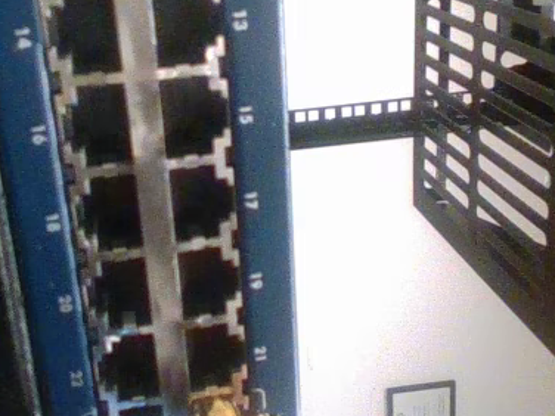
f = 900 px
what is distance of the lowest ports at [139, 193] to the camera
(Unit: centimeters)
13.9 cm
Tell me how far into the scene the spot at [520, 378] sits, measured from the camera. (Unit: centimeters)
406.7 cm
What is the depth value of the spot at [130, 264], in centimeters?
14.5 cm
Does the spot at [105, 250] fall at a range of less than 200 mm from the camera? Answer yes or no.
yes
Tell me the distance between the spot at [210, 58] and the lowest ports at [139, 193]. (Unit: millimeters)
24 mm
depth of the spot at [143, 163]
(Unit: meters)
0.138 m
